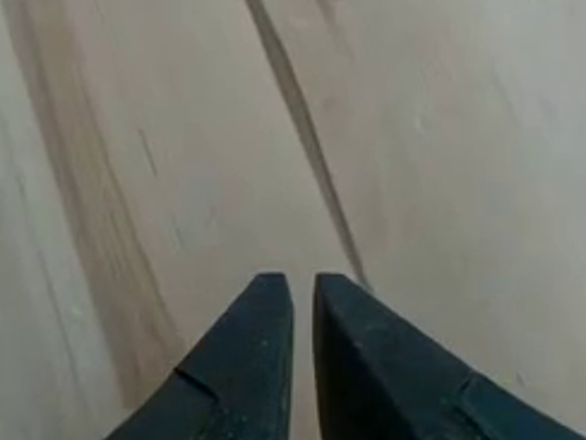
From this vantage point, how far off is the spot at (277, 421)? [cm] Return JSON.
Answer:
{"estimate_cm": 7.1}
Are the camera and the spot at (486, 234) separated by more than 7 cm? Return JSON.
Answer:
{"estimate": true}
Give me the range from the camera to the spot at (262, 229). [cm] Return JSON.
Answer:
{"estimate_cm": 13.5}
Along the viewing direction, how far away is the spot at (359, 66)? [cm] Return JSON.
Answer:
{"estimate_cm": 14.6}
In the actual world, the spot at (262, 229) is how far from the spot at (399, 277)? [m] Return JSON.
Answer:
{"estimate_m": 0.025}
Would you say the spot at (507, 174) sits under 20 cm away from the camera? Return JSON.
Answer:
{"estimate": true}
